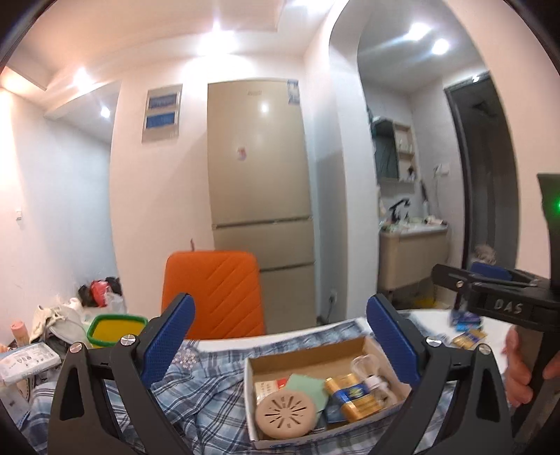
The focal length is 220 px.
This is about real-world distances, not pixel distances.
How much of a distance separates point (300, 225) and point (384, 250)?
700mm

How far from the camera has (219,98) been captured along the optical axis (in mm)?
954

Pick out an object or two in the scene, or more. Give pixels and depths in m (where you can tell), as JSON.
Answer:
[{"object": "wipes pack", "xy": [27, 360]}, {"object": "blue plaid cloth", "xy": [195, 395], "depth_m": 0.256}, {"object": "open cardboard box", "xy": [315, 353], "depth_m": 0.357}, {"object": "beige fridge", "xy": [259, 158], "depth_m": 1.036}]

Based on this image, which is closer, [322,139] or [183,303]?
[183,303]

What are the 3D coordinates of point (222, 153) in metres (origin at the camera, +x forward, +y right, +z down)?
(0.996, -0.284, -0.401)

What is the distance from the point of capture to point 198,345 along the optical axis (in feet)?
1.40

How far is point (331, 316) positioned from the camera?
1554 millimetres

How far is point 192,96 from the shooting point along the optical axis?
53.51 inches

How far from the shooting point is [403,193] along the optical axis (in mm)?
1810

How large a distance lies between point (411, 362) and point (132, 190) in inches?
70.58

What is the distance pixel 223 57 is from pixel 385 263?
7.004 ft

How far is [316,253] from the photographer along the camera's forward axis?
1.72m

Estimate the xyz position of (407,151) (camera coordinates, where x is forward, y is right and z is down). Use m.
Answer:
(1.728, 1.264, -0.809)

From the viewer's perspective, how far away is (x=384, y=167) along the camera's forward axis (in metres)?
1.69

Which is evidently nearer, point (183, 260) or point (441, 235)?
point (183, 260)

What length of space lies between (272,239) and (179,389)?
0.88 meters

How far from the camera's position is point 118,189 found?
1324 millimetres

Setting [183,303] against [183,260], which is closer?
[183,303]
